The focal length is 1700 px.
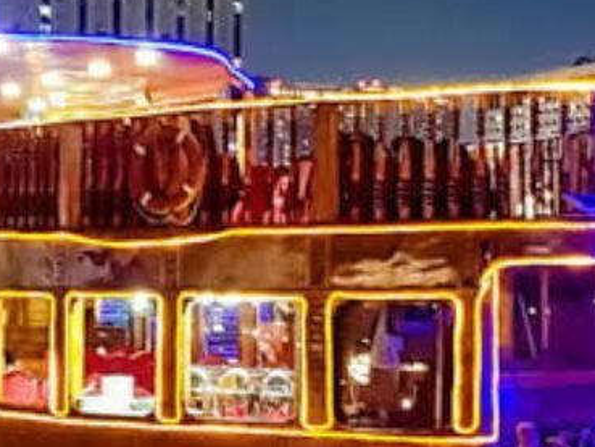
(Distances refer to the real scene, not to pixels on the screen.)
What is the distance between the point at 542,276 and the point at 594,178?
94 centimetres

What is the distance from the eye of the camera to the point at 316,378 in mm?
11009

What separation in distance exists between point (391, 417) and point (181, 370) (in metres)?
1.53

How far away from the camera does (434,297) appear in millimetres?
10565

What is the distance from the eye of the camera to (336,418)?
435 inches

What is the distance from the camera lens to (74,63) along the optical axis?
15.9 meters

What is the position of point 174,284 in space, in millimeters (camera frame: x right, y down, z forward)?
(-836, 418, 11592)

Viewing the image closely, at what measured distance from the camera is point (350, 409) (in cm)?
1109

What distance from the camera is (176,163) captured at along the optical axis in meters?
11.5

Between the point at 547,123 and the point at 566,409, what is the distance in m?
2.01

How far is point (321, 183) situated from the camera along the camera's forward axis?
35.7 feet

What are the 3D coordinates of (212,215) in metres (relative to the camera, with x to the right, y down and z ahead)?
(-0.58, -0.05, 11.48)

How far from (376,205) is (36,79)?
678 cm

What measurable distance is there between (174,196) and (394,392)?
6.61 feet

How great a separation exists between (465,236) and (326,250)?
0.92 metres

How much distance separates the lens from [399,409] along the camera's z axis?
36.2ft

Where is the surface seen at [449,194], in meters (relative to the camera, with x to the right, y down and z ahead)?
(0.94, -0.18, 10.66)

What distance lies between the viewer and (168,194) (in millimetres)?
11648
